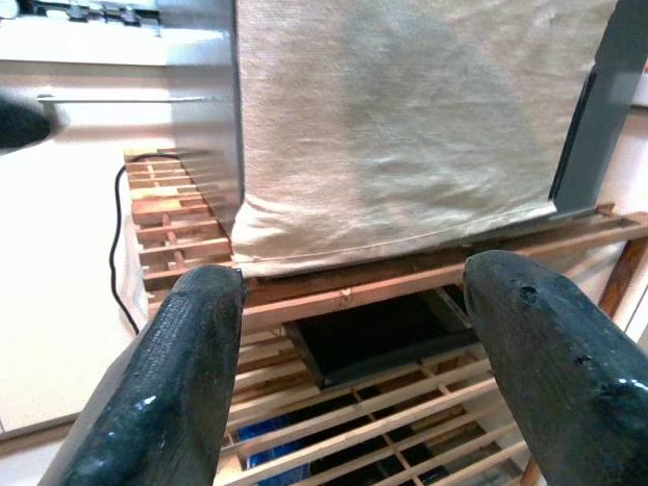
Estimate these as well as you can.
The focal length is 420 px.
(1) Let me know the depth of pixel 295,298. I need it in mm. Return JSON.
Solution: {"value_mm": 334}
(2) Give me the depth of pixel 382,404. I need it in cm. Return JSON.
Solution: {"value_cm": 48.6}
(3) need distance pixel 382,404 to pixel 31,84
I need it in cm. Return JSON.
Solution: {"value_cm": 66.8}
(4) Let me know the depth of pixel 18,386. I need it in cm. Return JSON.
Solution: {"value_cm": 79.8}
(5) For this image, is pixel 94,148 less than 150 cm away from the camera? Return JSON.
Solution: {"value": true}
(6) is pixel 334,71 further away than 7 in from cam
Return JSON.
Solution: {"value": true}
